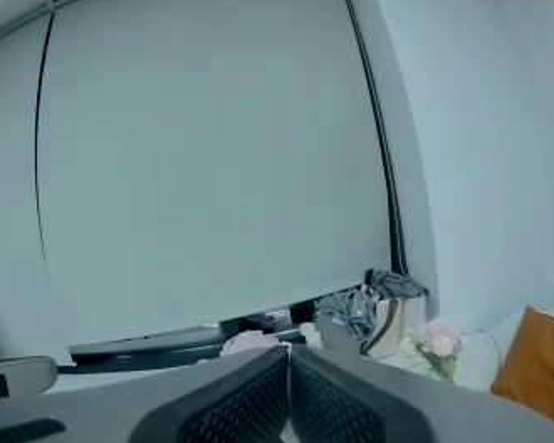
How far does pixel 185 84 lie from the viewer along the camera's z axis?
96.8 cm

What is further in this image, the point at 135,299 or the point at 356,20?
the point at 356,20

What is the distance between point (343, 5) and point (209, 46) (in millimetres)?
717

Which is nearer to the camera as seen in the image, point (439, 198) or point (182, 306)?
point (439, 198)

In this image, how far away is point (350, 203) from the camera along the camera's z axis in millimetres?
1050

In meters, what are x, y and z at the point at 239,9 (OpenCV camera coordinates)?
(-0.188, -0.991, 0.995)

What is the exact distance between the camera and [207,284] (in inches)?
38.23

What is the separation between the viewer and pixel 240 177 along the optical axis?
3.254 ft

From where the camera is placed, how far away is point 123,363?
105.1cm

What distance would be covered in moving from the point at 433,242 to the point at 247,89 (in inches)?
37.80

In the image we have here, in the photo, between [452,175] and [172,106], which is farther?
[172,106]

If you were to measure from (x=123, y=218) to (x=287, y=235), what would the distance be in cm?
66.1

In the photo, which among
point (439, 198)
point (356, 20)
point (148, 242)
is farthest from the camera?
point (356, 20)

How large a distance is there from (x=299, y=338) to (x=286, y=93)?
1.067 meters

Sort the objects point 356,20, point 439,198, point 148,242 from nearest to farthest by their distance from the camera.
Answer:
1. point 439,198
2. point 148,242
3. point 356,20

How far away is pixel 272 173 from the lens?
1007 mm

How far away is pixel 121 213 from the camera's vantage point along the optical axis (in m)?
0.932

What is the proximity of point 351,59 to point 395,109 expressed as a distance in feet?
1.153

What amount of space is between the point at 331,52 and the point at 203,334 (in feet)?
4.832

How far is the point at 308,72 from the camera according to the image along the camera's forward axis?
3.380 ft

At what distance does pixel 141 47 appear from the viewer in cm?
94.6

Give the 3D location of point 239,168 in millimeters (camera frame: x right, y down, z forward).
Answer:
(-150, -209, 991)

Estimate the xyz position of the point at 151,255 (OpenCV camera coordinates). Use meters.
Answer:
(-0.492, 0.132, 0.944)
